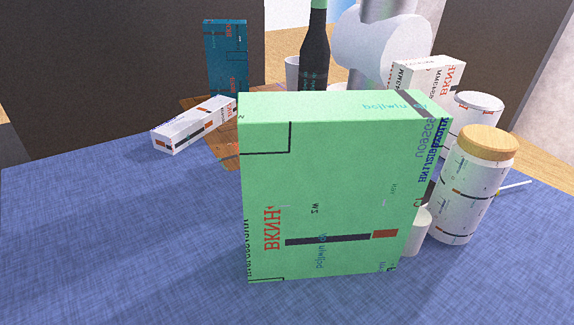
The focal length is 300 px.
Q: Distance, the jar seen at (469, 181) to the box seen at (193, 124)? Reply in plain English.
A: The distance from the jar seen at (469, 181) to the box seen at (193, 124) is 43.4 cm.
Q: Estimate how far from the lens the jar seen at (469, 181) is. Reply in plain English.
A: From the lens, the jar seen at (469, 181) is about 32.6 cm away.
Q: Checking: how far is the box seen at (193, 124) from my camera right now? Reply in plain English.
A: The camera sees the box seen at (193, 124) at a depth of 54.6 cm.
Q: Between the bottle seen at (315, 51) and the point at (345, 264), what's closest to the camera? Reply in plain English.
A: Of the bottle seen at (315, 51) and the point at (345, 264), the camera is closer to the point at (345, 264).
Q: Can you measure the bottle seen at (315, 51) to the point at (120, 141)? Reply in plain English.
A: In the real scene, the bottle seen at (315, 51) and the point at (120, 141) are separated by 39.3 cm, point to point.
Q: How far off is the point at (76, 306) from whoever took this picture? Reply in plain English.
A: The depth of the point at (76, 306) is 30.5 cm.
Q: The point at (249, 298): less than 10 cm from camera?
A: Nope.
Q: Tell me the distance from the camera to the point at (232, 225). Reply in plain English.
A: The distance between the lens and the point at (232, 225) is 40.0 cm.
